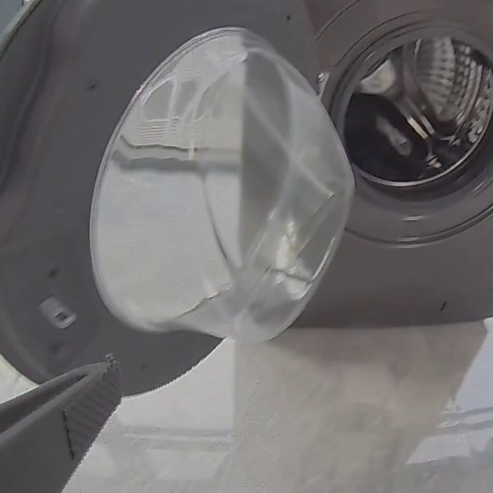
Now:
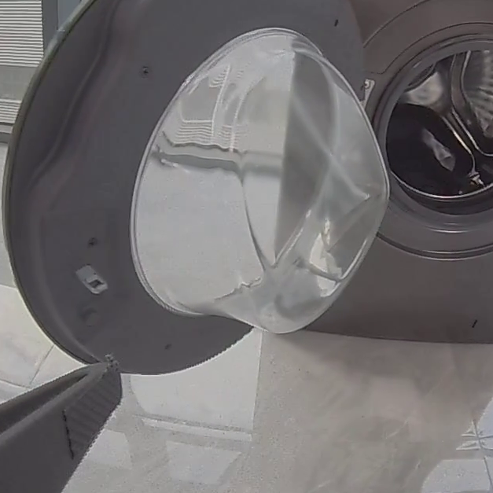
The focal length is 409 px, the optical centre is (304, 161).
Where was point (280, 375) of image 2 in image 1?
[256, 375]
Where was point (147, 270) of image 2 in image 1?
[110, 282]
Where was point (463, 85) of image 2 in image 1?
[415, 71]
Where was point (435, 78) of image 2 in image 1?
[388, 65]
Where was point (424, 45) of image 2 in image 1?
[378, 35]
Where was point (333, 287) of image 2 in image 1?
[304, 289]
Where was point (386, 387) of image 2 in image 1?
[362, 375]
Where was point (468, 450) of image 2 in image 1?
[449, 427]
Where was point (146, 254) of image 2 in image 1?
[108, 265]
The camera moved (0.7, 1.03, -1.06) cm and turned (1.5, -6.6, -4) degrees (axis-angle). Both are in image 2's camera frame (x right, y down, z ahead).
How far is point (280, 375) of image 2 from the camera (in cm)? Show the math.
In image 1: (256, 375)
Lens distortion: too large to triangulate
Depth by eye ≈ 70.3 cm
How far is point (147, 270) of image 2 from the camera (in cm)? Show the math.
In image 1: (110, 282)
Lens distortion: too large to triangulate
Depth by eye ≈ 31.1 cm
